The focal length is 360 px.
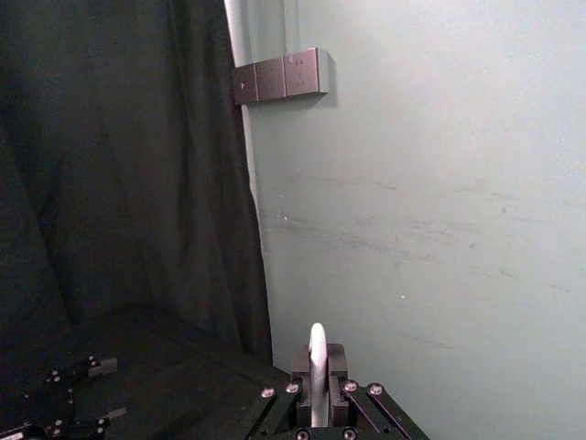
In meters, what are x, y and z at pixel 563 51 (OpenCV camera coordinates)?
(0.393, -0.244, 0.518)

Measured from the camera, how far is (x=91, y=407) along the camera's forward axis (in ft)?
1.910

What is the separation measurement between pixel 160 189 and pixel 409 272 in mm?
625

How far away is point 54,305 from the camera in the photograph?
82.0 cm

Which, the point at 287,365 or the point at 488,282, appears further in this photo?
the point at 287,365

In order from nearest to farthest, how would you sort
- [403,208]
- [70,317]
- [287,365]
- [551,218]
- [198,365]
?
[551,218]
[198,365]
[403,208]
[70,317]
[287,365]

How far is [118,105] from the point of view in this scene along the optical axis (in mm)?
812

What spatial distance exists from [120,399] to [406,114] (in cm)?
71.2

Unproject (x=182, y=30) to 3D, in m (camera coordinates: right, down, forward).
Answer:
(-0.261, -0.451, 0.851)

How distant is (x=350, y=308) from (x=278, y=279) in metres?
0.235

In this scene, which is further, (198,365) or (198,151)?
(198,151)

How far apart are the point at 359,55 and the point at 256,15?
30.0cm

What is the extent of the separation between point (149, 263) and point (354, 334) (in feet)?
1.825

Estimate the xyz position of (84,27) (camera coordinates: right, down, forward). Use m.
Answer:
(-0.436, -0.405, 0.749)

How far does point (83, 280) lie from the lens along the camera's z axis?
0.853m

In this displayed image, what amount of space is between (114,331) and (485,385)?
0.792 metres

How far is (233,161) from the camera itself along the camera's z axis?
94.5 centimetres

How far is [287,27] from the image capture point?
2.642 ft

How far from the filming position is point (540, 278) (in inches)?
23.93

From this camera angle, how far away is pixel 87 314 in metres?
0.874

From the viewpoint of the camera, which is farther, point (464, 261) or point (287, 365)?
point (287, 365)

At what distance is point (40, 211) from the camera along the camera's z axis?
2.498ft

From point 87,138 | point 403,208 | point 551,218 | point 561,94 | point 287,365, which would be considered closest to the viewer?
point 561,94
